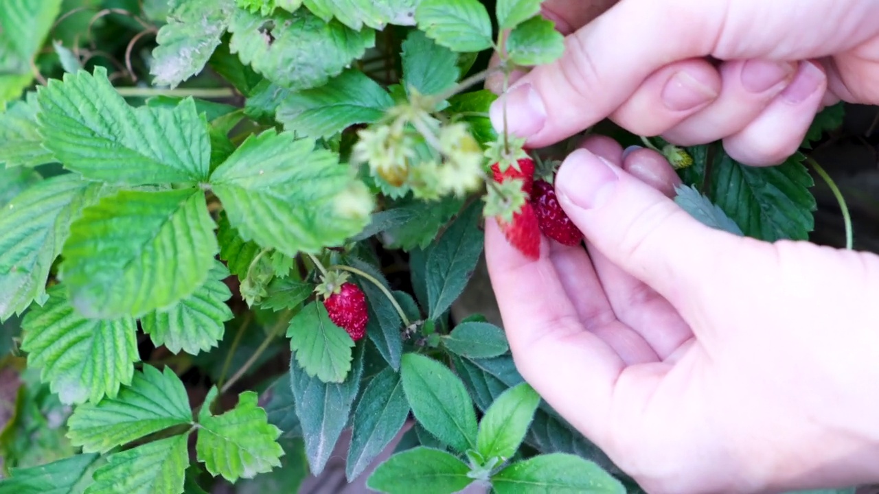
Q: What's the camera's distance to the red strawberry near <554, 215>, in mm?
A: 198
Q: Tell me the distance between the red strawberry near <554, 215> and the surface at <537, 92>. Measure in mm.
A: 28
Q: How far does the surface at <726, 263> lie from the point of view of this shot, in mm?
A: 169
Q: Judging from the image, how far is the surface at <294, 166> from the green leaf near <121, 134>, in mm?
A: 40
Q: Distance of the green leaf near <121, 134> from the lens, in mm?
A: 185
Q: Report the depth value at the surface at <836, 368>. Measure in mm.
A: 162
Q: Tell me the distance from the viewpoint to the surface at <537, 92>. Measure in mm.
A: 187
